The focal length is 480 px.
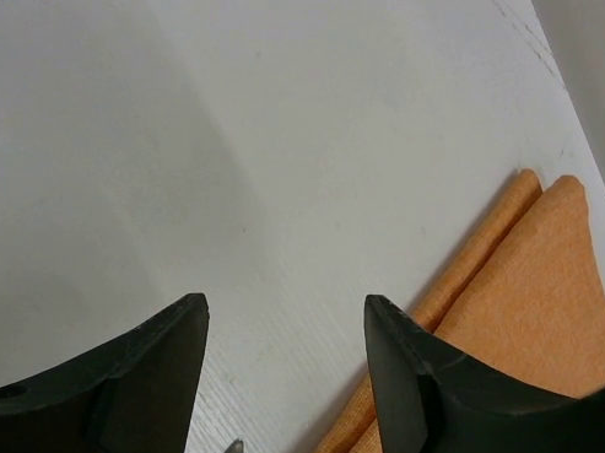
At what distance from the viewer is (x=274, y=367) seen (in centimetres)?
23.8

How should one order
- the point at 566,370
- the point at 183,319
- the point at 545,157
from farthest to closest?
the point at 545,157
the point at 566,370
the point at 183,319

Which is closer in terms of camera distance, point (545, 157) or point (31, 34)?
point (31, 34)

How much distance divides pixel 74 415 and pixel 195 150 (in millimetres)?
183

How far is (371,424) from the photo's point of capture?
0.241 m

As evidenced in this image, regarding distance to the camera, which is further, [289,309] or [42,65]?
[289,309]

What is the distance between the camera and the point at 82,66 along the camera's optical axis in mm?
211

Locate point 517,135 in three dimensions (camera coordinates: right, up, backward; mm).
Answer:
(187, 79, -417)

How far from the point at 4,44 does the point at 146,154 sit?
0.219ft

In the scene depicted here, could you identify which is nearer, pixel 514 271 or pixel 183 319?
pixel 183 319

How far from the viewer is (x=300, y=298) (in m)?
0.255

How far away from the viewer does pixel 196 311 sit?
132 mm

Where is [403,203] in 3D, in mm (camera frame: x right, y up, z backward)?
(66, 15, -315)

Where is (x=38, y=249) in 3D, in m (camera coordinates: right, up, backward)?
(-0.103, -0.009, -0.187)

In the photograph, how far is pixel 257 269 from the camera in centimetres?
24.3

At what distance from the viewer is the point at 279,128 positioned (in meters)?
0.267

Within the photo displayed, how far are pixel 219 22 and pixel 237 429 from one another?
0.673 feet

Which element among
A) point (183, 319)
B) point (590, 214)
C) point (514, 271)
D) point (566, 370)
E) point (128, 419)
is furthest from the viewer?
point (590, 214)

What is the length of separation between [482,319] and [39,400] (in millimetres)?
293

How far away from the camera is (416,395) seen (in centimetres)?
8.3

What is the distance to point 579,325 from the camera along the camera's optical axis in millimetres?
406

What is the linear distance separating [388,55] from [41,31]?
0.705 ft

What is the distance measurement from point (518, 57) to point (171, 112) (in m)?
0.354
